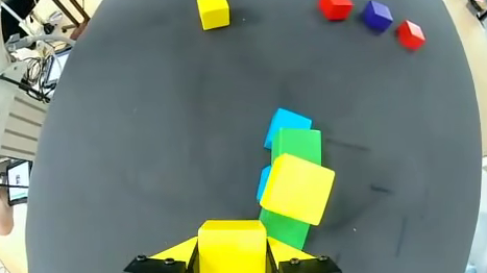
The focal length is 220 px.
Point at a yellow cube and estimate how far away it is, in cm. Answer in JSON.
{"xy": [297, 191], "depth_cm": 10.7}
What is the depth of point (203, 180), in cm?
19.6
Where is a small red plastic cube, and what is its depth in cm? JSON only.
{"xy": [336, 5], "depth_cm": 19.5}
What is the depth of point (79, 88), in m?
0.208
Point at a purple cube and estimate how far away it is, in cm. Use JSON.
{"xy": [378, 19], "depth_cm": 20.1}
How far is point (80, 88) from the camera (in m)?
0.208
